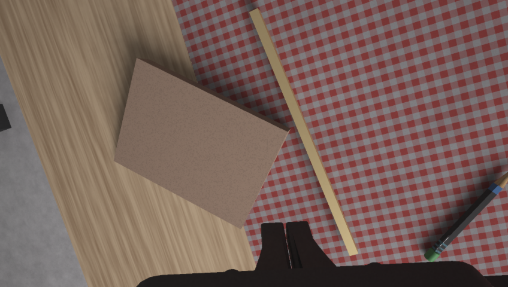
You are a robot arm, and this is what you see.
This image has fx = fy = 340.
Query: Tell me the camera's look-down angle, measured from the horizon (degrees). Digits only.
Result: 74
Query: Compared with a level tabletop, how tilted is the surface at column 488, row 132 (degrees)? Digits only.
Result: 0
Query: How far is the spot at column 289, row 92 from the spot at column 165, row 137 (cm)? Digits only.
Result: 13.2
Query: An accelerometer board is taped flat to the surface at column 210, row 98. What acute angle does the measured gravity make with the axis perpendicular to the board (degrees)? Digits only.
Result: 11
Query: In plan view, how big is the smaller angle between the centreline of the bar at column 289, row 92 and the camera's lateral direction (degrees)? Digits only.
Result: 67
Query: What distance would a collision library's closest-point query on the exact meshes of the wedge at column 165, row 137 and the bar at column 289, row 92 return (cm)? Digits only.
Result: 0.7
